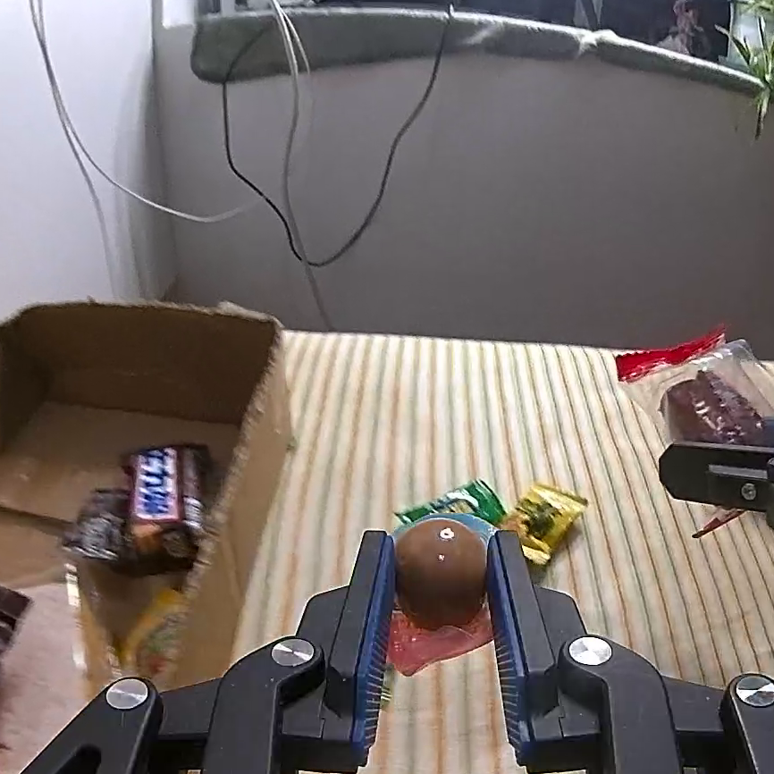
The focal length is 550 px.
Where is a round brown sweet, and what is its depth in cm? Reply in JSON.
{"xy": [439, 552], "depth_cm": 11.2}
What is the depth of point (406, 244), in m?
0.627
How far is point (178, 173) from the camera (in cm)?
54.2
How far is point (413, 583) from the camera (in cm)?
11.1
